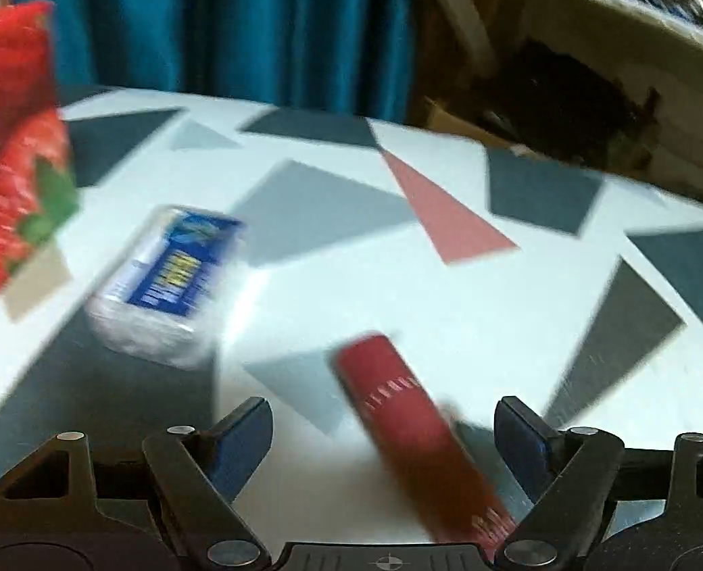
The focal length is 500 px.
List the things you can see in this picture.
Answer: There is a long red item, a clear-wrapped pack with a blue label, part of a red bag with a green leaf design, a geometric-patterned tabletop, blue fabric and the black gripper's jaws.
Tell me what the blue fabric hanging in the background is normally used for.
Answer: It looks like a curtain, which is normally used to cover a window or screen off a space.
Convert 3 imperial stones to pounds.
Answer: Three stones equal 42 pounds, since each stone is 14 pounds.
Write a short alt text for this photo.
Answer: A gripper hovers over a table with a geometric pattern, with a red tube-like item, a clear-wrapped pack and a red bag on it.
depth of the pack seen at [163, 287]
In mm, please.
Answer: about 202 millimeters
